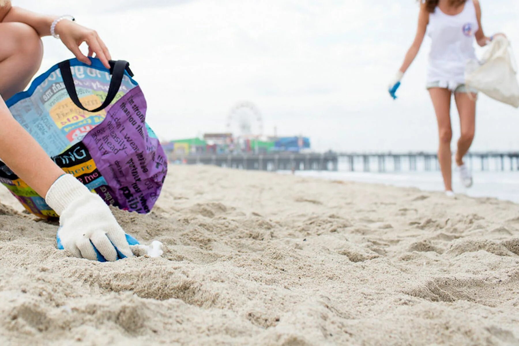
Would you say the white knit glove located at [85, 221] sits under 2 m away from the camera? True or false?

true

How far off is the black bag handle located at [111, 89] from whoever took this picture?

1.49 m

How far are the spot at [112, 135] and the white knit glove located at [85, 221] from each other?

0.36 m

